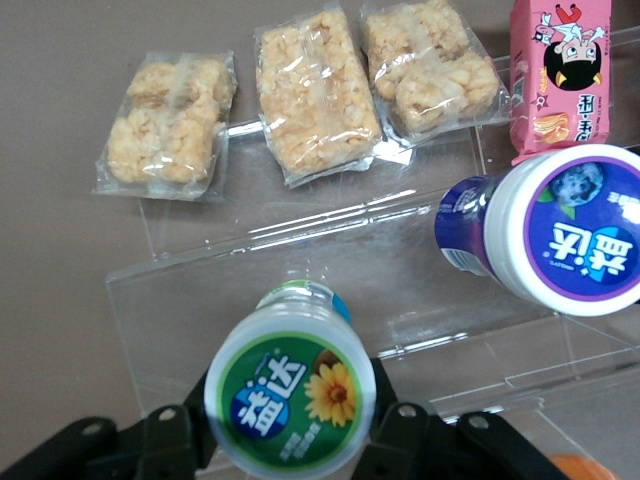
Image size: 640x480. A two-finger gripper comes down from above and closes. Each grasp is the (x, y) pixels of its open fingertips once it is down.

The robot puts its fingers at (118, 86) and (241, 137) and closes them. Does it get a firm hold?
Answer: Yes

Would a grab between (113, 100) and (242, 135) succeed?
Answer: Yes

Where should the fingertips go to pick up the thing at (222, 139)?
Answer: [[113, 110], [242, 125]]

